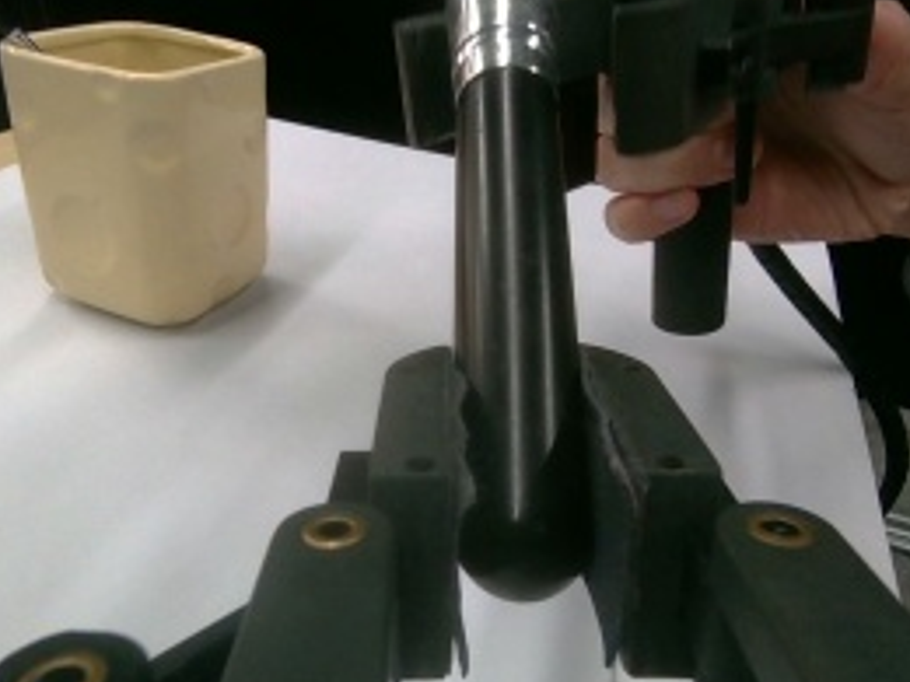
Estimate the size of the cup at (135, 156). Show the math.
True size ≈ 13.5 cm
Endpoints: (131, 21), (141, 318)
Size in pixels = √((141 − 131)² + (318 − 21)²) = 297 px
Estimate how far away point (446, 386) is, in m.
0.09
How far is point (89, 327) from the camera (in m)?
0.33
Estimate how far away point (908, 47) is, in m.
0.20
